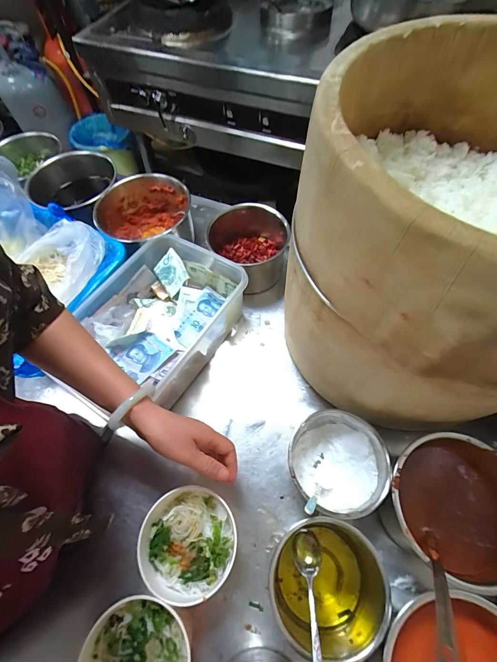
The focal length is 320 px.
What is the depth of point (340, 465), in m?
0.410
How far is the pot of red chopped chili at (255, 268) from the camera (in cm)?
65.0
